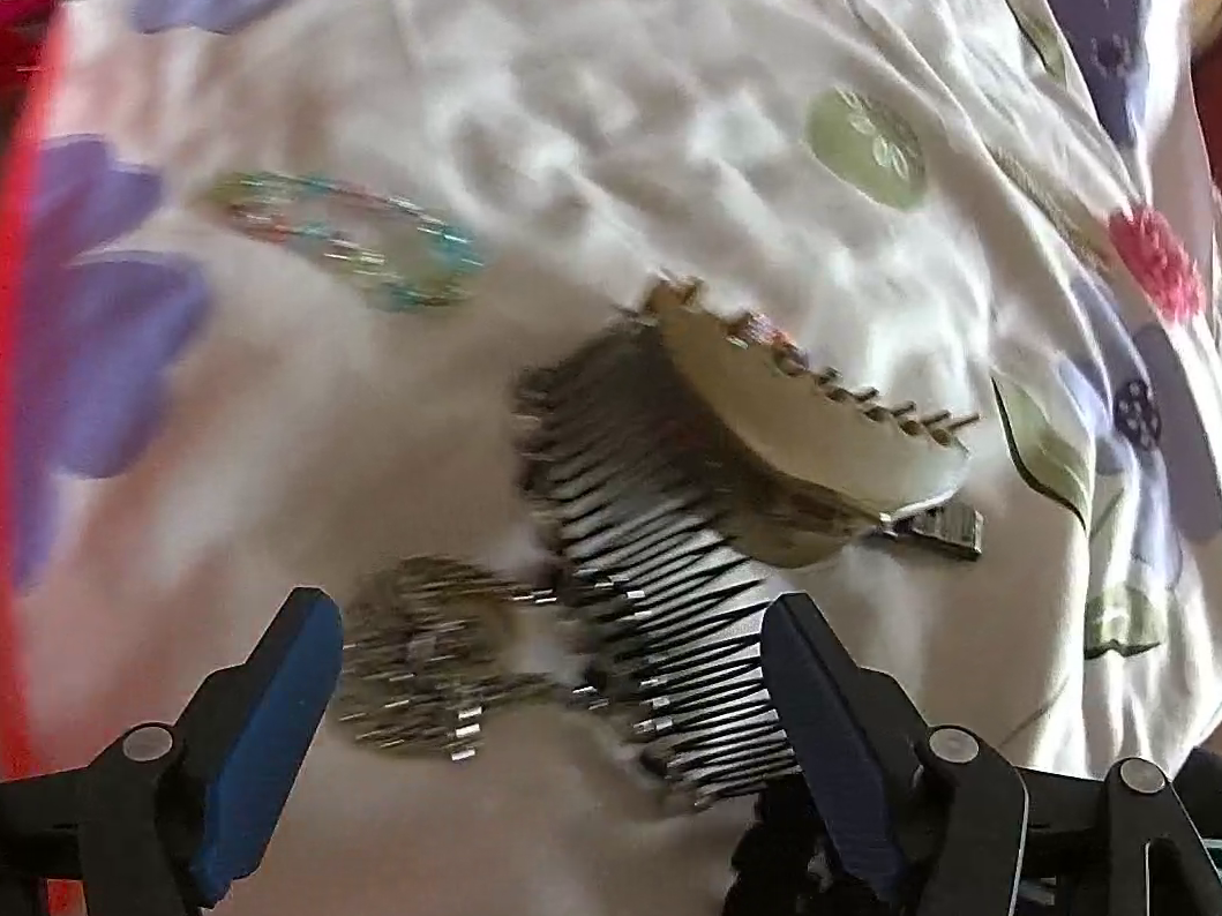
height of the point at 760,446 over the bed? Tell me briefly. Its height is 2.7 cm.
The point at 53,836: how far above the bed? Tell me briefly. Its height is 8.6 cm.
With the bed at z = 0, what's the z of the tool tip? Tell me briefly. The tips are 4.1 cm up.
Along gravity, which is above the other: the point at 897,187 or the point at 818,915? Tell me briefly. The point at 818,915 is higher.
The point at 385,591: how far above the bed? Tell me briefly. Its height is 0.0 cm.
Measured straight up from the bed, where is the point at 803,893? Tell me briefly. Its height is 3.3 cm.
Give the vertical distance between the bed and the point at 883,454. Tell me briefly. Its height is 2.7 cm.
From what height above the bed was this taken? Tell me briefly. The camera is at 17.0 cm.
